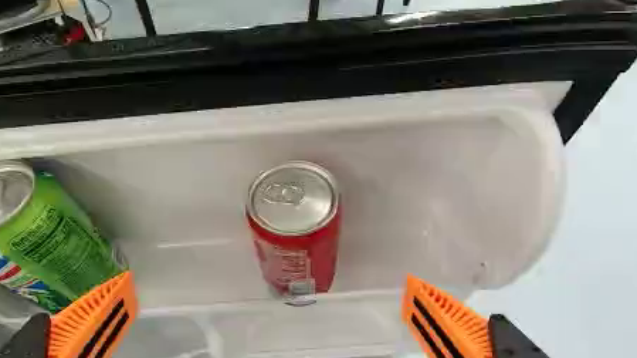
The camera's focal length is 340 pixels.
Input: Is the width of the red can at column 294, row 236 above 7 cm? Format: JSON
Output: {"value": false}
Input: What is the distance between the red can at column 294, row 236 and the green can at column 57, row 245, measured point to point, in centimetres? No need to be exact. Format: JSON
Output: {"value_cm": 14}
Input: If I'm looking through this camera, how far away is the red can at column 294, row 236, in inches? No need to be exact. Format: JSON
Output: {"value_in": 7}
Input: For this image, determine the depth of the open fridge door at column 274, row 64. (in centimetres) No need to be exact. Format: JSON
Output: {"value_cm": 16}
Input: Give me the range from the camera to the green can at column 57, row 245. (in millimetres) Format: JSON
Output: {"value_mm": 199}
